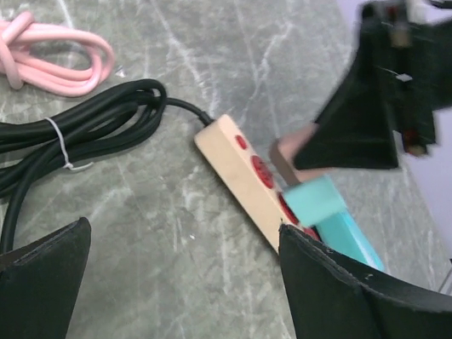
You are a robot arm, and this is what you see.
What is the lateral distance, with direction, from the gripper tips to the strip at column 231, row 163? right 3.5 centimeters
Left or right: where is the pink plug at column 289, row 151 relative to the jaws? right
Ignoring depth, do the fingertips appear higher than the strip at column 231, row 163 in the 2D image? no
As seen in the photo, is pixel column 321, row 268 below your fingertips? yes
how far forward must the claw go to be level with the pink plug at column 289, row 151 approx. 12.4 centimeters
